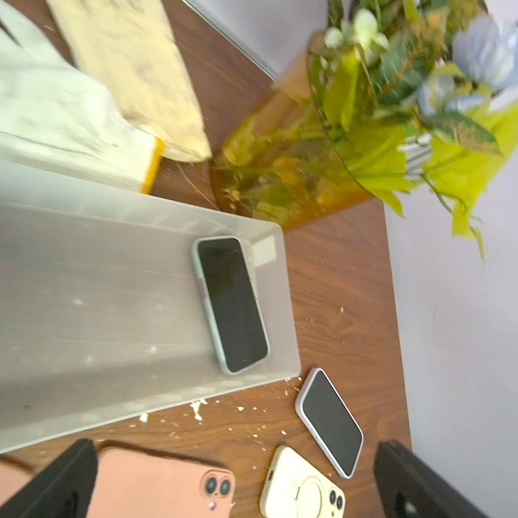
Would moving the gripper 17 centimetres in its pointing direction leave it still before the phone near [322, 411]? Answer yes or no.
yes
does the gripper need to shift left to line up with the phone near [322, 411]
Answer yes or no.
no
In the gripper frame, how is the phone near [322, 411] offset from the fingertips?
right by 13.1 centimetres, down by 26.7 centimetres, forward by 22.9 centimetres
